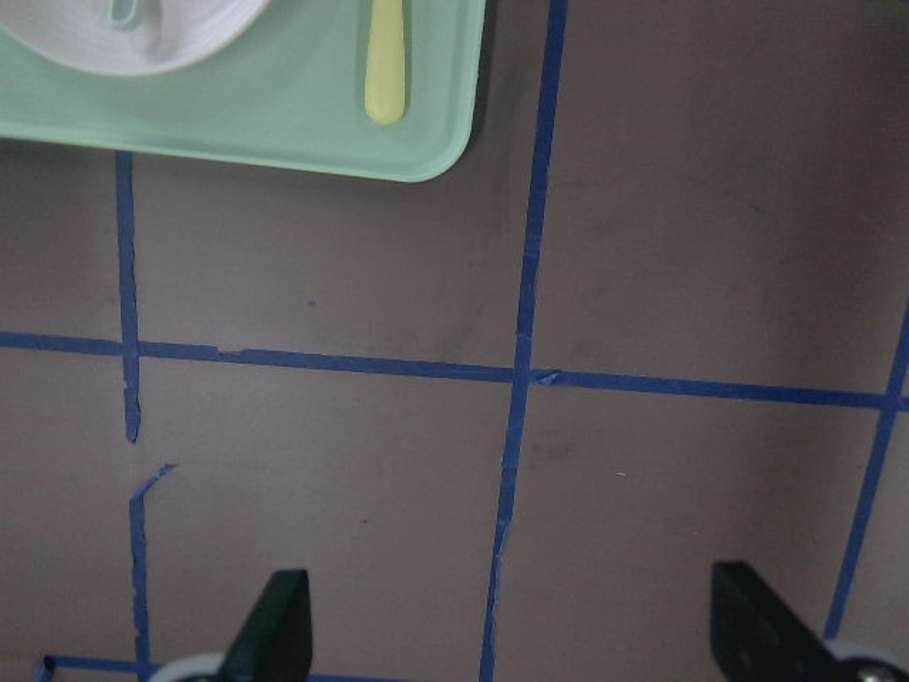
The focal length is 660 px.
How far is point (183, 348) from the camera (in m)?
0.406
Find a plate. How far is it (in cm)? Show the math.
Pixel: (71, 31)
Edge pixels: (13, 38), (235, 38)
Size in pixels = 235 − 13 = 222 px
Actual size ≈ 11.5 cm
Distance = focal length × actual size / size in pixels = 660 × 11.5 / 222 = 34.2 cm
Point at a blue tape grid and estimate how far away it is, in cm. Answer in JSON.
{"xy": [131, 348], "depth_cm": 40.6}
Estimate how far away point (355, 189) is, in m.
0.383
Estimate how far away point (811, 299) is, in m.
0.399
